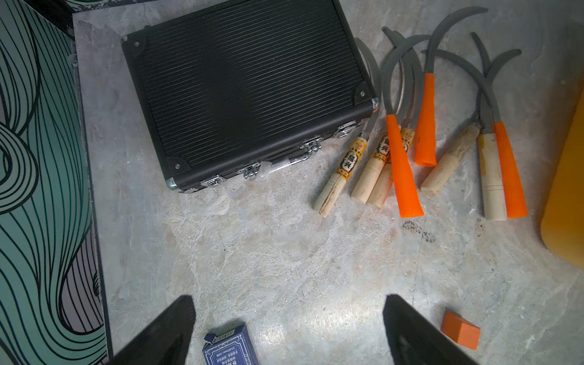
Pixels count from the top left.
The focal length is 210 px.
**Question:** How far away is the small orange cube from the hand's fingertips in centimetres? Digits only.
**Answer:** 34.1

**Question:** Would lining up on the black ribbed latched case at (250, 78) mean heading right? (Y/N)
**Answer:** N

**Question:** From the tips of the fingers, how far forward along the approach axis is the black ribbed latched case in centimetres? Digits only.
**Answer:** 23.8

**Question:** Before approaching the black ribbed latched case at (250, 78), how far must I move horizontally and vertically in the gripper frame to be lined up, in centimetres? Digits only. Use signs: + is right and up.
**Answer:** -5.0, 8.5

